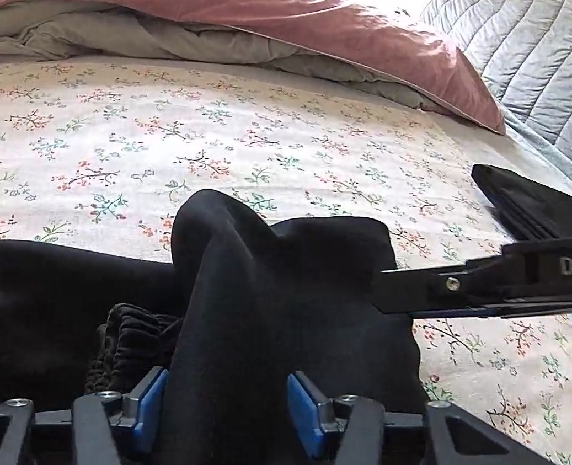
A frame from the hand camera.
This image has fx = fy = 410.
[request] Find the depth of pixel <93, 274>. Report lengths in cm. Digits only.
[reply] 18.1
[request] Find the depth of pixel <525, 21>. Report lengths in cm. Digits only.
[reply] 117.9
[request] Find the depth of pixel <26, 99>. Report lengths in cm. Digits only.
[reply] 43.0
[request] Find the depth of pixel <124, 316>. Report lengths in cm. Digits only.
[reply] 16.8
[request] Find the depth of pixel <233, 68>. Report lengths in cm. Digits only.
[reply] 73.7
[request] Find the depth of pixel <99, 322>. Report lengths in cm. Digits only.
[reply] 17.4
